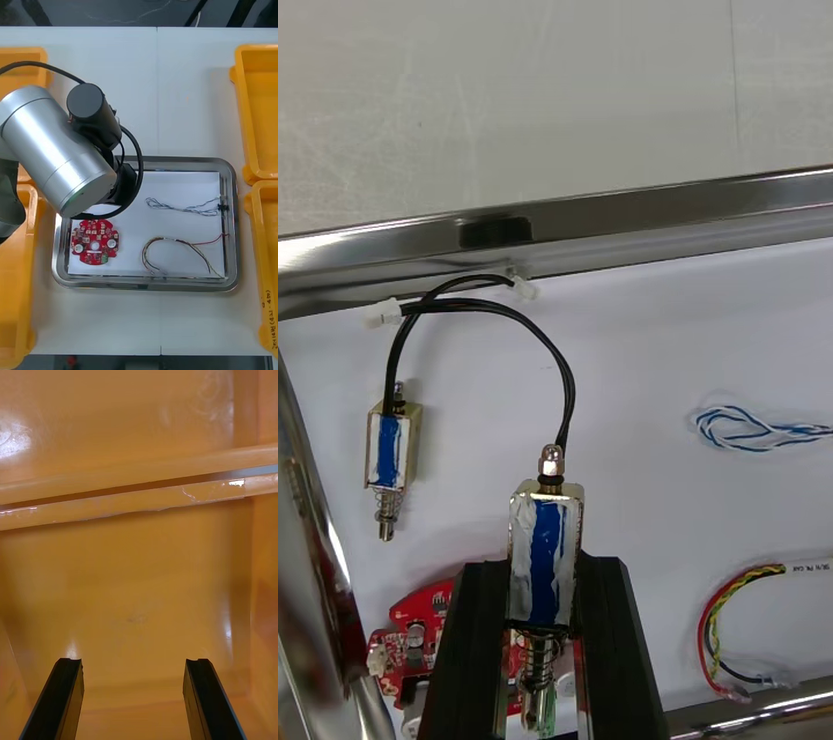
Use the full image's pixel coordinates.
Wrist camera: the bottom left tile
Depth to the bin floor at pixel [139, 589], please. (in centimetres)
26.6 centimetres.

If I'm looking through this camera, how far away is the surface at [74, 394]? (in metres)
0.209 metres.

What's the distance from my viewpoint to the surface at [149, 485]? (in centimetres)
17.5 centimetres.

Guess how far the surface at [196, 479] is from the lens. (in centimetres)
17.3 centimetres.

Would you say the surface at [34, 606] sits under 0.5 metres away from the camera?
Yes.

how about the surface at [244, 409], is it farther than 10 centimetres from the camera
Yes.

